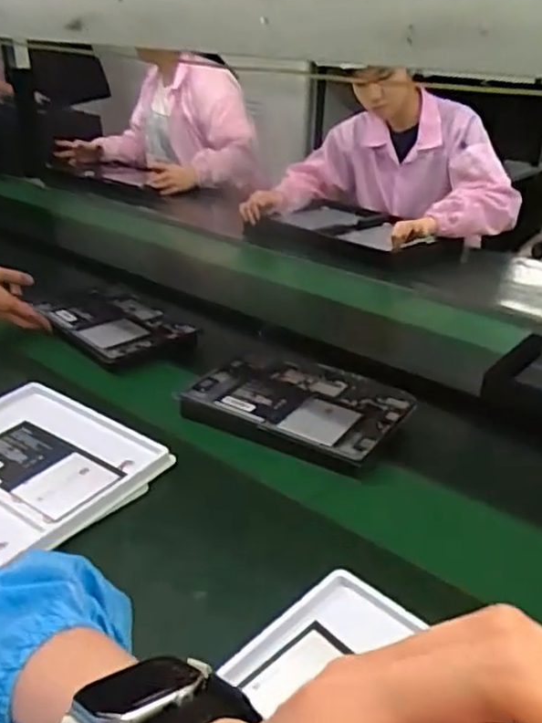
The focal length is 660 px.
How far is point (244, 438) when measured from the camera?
0.794 metres

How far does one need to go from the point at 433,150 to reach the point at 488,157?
13.1 centimetres

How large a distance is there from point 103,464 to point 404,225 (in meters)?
0.943

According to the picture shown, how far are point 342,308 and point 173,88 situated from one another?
125.8cm

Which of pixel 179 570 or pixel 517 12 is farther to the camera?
pixel 179 570

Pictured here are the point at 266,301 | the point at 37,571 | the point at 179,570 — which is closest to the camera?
the point at 37,571

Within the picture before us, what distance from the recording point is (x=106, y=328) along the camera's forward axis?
1024 mm

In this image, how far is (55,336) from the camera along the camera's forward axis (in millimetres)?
1029

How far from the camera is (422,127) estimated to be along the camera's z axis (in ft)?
5.466

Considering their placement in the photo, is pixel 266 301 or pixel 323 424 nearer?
pixel 323 424

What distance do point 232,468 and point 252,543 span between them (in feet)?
0.382

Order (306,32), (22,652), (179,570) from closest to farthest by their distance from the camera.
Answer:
1. (22,652)
2. (306,32)
3. (179,570)

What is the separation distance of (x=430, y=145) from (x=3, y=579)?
156.9 centimetres

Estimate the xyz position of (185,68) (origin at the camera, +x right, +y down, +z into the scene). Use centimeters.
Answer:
(-26.1, -89.2, 206.9)

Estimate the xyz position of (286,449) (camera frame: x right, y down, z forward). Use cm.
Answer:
(1.8, 10.4, 77.0)

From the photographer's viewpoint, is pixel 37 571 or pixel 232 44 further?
pixel 232 44

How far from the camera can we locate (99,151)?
222.2 centimetres

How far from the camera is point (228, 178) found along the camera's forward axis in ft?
6.800

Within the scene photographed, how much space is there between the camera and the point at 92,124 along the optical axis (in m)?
2.412

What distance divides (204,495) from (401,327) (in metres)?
0.549

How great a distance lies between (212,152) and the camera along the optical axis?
6.894ft

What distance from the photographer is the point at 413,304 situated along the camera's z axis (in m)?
1.245

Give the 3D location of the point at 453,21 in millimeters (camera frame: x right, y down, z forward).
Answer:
(118, -218, 438)
